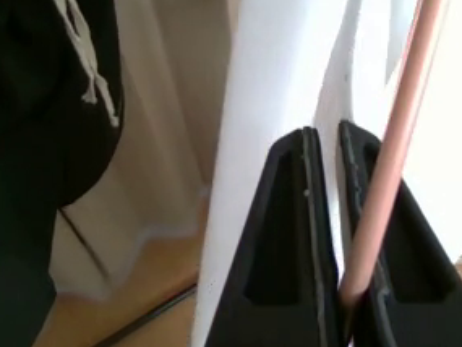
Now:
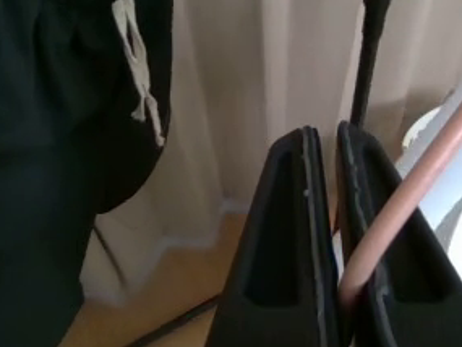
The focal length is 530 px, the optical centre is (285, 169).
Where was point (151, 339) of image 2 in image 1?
[135, 329]
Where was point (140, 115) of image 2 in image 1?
[91, 98]
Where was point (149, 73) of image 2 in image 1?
[96, 53]
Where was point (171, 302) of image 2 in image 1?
[153, 290]
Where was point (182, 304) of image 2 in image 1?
[164, 291]
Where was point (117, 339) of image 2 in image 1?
[101, 330]
